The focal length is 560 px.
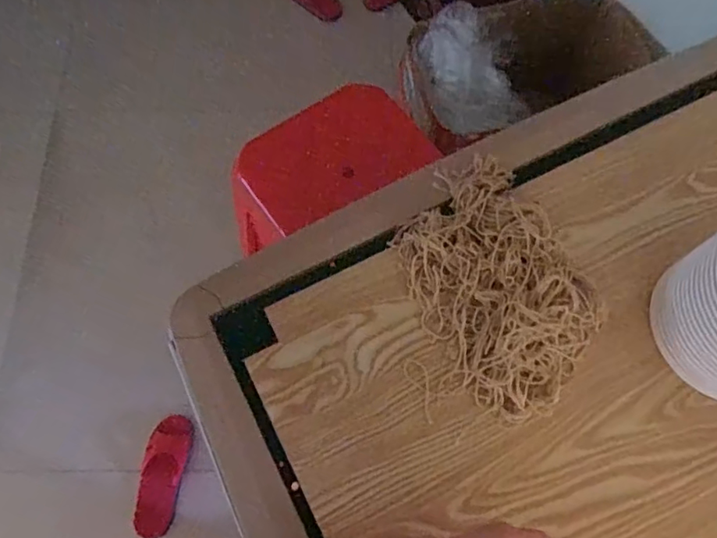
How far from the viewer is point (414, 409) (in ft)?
1.853

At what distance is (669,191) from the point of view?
2.169ft

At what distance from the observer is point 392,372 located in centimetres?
57.7

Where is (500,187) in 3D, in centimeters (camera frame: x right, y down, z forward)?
(15.8, -9.1, 62.9)

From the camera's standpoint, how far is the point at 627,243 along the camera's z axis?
2.087ft

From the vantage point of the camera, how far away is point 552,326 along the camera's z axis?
557 millimetres

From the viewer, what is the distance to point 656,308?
597 mm

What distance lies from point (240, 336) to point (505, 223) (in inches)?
12.12

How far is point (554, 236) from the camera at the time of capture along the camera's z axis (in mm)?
625

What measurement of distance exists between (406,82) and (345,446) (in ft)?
2.423

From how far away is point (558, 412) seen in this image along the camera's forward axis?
0.555 meters

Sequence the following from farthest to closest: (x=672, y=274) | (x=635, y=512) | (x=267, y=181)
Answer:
(x=267, y=181), (x=672, y=274), (x=635, y=512)

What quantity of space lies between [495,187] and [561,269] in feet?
0.388

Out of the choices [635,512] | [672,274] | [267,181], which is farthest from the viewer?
[267,181]

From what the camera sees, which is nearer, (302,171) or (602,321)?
(602,321)

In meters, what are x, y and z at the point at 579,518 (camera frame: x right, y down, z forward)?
(0.210, 0.237, 0.529)

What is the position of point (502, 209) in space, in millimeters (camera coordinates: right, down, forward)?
(155, -64, 609)

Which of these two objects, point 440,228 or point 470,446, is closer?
point 470,446

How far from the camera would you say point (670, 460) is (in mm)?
546

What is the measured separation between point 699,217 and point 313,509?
21.18 inches

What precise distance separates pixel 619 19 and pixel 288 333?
91.8 centimetres

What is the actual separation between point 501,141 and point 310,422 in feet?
1.320
